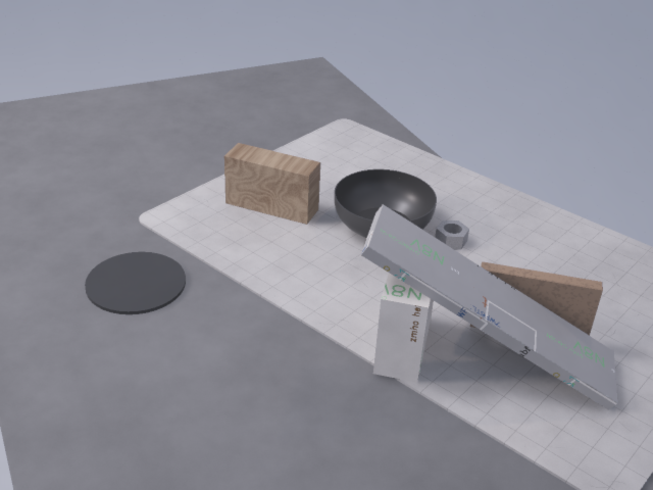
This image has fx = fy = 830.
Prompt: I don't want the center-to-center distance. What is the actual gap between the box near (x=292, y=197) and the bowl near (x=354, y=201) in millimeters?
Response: 21 mm

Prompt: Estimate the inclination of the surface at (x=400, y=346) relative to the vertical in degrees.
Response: 0 deg

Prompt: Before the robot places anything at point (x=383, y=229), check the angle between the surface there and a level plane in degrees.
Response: 27 deg

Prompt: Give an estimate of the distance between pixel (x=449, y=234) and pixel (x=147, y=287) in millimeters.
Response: 326 mm

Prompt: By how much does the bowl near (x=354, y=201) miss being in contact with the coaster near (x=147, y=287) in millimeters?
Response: 179 mm

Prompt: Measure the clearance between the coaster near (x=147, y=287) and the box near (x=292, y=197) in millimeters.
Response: 120 mm

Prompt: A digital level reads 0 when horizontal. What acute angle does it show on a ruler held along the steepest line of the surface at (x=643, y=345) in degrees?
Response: 0 deg

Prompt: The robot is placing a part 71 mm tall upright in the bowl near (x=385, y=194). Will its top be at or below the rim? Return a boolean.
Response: false

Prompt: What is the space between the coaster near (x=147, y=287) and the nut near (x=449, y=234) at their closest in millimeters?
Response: 276 mm

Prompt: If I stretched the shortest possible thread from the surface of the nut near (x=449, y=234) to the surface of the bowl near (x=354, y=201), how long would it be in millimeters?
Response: 10 mm

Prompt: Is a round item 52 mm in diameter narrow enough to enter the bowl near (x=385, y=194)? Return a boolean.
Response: true

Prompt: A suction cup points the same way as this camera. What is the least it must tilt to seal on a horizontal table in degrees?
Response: 55 deg

